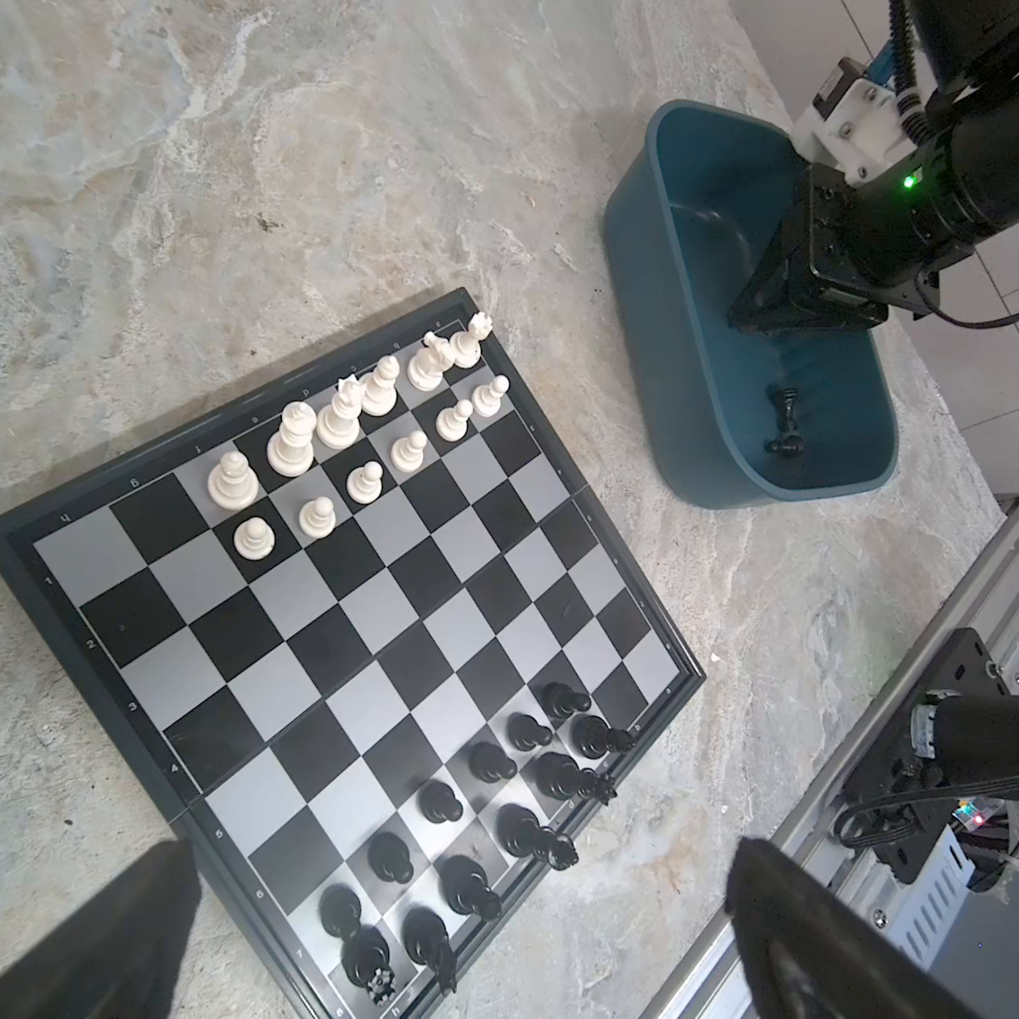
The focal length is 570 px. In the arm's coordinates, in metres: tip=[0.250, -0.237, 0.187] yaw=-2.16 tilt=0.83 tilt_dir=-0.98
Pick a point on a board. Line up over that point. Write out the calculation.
Board: at (348, 634)
Where the gripper would land: (306, 781)
Gap right in the picture ≈ 0.014 m
Gap up in the picture ≈ 0.056 m
Picture right, in the arm's axes = (cos(yaw), sin(yaw)) = (cos(-2.16), sin(-2.16)) = (-0.556, -0.831)
Picture up, in the arm's axes = (-sin(yaw), cos(yaw)) = (0.831, -0.556)
Move = gap right × picture right + gap up × picture up = 0.014 × (-0.556, -0.831) + 0.056 × (0.831, -0.556) = (0.039, -0.043) m
New position = tip + move = (0.250, -0.237) + (0.039, -0.043) = (0.289, -0.280) m
Length of the move = √(0.039² + (-0.043)²) = 0.058 m
Already lined up (within 0.02 m)? 0.058 ≥ 0.02, so no
